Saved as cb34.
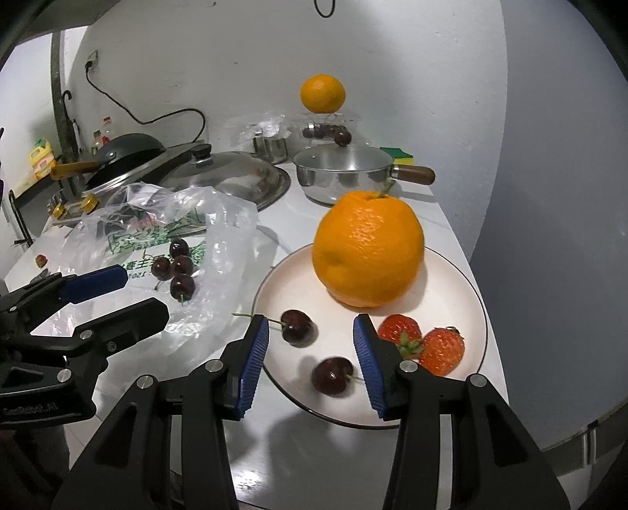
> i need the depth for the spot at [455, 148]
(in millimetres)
532 millimetres.
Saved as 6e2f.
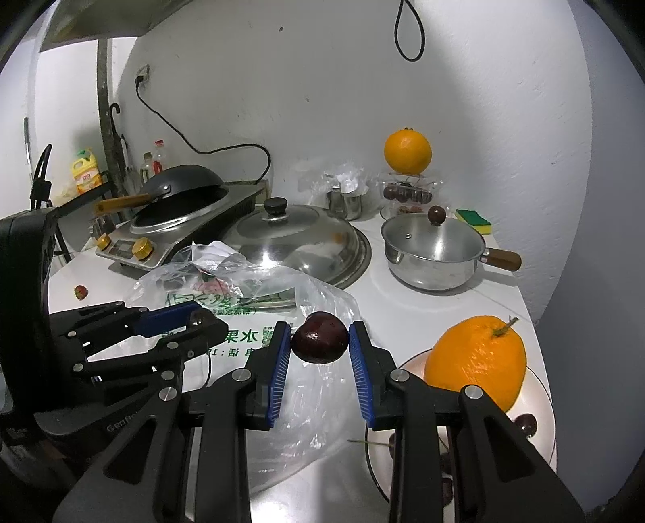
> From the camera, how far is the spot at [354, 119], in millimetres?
535 millimetres.
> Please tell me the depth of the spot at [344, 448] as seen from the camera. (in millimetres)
173 millimetres.
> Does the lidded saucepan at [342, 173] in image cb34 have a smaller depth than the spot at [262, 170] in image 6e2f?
Yes.
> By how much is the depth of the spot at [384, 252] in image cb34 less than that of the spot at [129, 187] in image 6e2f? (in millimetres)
735 millimetres.
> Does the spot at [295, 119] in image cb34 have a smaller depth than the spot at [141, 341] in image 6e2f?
No.
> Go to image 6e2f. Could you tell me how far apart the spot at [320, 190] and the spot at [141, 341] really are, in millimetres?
454 millimetres.
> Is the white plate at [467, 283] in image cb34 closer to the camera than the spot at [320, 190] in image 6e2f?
Yes.
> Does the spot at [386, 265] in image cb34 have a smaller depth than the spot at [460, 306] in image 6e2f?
Yes.
